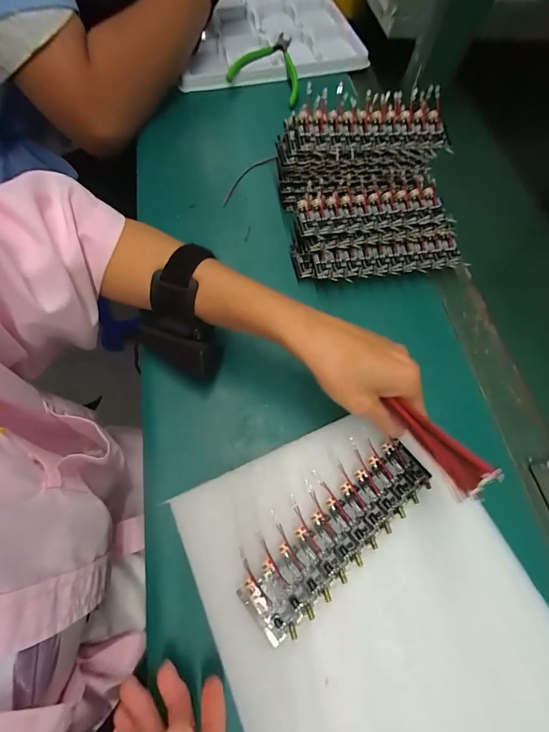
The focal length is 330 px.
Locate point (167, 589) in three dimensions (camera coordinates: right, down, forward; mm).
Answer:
(-74, 156, 232)

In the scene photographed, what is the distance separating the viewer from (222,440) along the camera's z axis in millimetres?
281

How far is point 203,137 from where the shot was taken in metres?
0.514

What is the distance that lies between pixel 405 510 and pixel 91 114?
1.944 feet

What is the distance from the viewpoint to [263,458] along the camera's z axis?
269 mm

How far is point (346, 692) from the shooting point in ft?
0.701

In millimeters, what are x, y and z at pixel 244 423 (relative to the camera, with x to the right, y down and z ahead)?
(-26, 50, 288)

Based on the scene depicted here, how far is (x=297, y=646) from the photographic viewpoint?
220mm

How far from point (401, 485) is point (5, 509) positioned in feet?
0.829

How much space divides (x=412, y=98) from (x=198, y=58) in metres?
0.347

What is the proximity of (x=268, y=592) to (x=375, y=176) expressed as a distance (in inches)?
16.27

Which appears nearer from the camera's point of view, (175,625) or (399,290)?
(175,625)

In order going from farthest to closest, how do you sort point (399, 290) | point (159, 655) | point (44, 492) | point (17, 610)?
point (399, 290), point (159, 655), point (44, 492), point (17, 610)

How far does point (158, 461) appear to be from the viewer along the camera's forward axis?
27.2 cm

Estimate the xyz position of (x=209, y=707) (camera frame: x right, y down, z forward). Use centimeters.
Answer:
(-3.8, 20.0, 19.5)

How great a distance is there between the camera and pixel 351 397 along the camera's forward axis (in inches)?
8.77

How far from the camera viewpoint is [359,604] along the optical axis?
0.232 m

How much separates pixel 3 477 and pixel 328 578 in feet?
0.688

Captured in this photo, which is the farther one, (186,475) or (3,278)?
(186,475)

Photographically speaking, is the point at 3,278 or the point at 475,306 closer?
the point at 3,278

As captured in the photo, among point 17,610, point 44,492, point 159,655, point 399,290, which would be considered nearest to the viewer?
point 17,610

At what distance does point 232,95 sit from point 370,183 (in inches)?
10.68

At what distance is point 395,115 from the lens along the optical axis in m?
0.357
